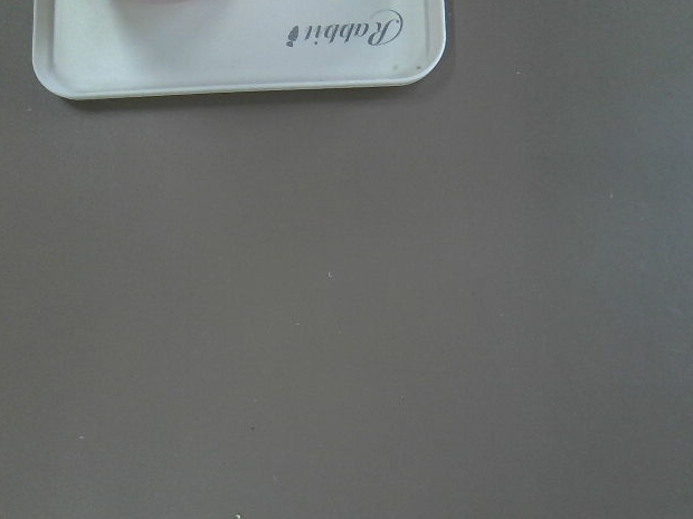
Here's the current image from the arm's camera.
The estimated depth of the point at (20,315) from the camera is 38 cm.
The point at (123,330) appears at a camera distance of 38 cm.
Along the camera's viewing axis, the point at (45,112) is 40 cm out.
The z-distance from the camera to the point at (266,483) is 36 cm.
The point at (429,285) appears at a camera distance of 37 cm.
